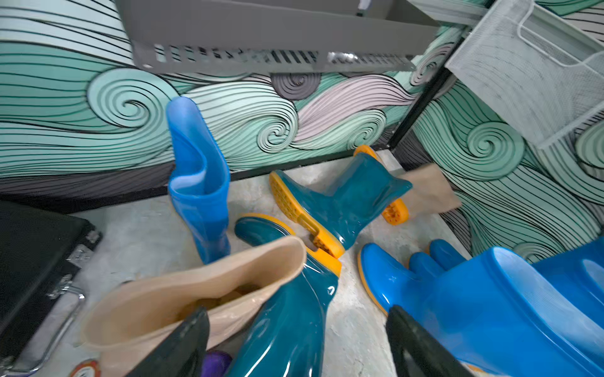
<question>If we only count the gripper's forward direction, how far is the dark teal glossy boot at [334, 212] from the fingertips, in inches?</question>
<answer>around 13.8 in</answer>
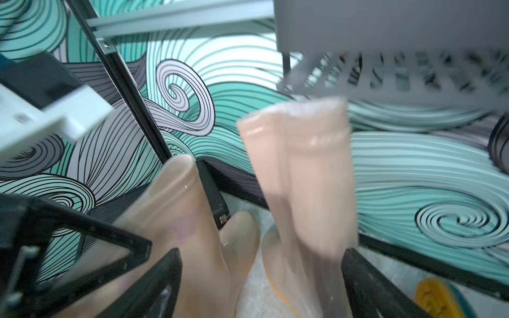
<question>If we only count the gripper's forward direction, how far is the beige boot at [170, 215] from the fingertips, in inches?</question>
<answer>around 2.4 in</answer>
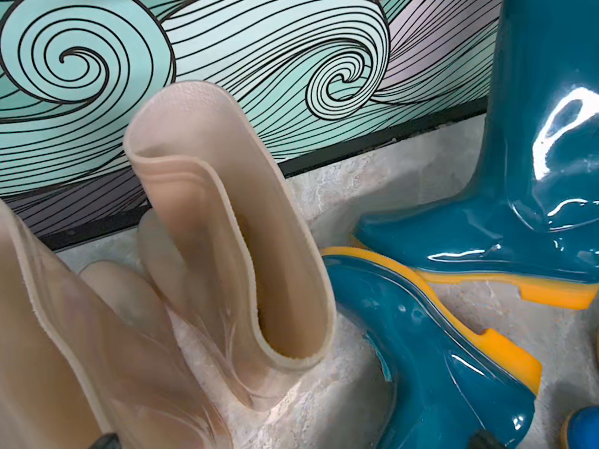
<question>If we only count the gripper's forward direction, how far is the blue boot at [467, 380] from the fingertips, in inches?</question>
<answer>around 7.6 in</answer>
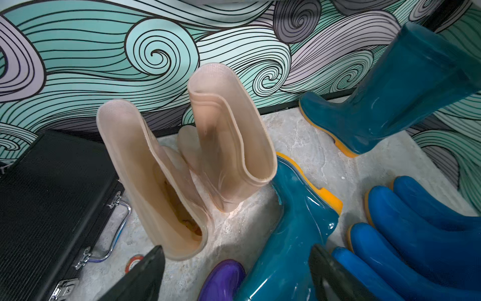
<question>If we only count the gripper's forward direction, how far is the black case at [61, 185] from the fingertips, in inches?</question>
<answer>around 8.3 in</answer>
